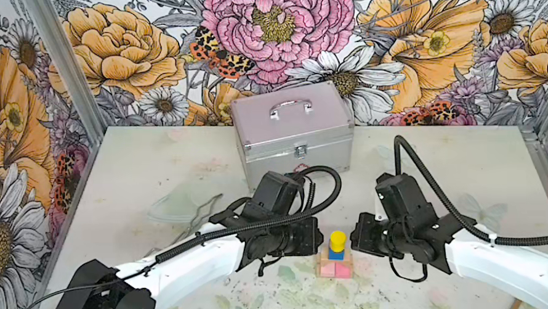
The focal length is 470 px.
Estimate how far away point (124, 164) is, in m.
1.143
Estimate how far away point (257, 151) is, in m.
0.996
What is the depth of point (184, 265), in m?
0.559
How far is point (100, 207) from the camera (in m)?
1.068
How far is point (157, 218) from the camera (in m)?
1.055
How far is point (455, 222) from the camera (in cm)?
61.8
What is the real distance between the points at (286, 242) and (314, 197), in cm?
8.7
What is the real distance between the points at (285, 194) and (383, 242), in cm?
19.2
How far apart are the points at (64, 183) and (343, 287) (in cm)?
68.7
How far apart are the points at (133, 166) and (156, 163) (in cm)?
5.4
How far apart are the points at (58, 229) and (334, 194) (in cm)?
71.4
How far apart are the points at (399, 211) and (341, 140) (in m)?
0.360
